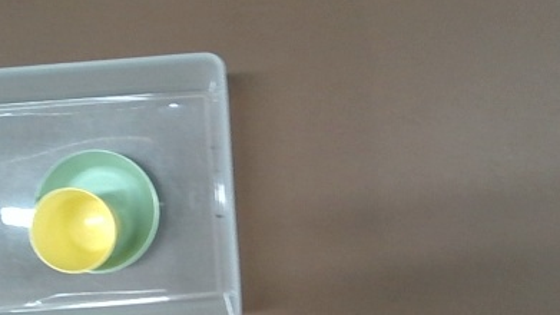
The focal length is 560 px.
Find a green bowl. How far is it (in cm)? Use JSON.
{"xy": [108, 173], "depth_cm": 57.8}
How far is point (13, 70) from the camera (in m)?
0.47
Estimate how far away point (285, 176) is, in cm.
58.3
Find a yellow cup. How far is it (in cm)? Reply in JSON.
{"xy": [72, 231], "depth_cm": 51.6}
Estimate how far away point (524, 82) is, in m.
0.58
